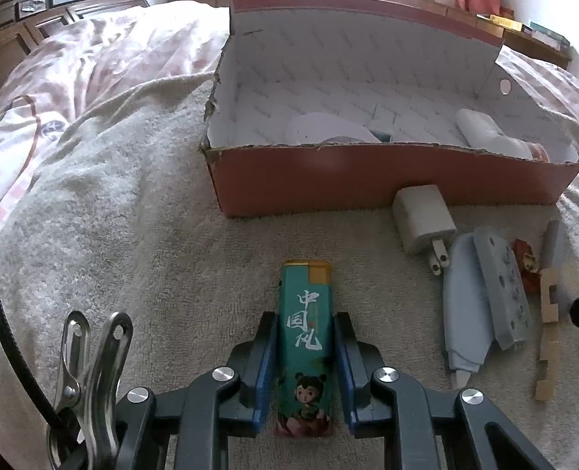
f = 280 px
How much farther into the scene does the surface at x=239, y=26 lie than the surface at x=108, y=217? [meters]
~0.042 meters.
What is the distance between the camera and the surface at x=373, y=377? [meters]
~0.075 meters.
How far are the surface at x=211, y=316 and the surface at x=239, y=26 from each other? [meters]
~0.223 meters.
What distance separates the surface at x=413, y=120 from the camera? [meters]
~0.208 meters.
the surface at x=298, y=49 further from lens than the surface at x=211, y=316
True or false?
True.
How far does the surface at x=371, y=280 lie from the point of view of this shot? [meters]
~0.133 meters.
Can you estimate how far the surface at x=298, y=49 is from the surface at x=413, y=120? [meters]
~0.119 meters.
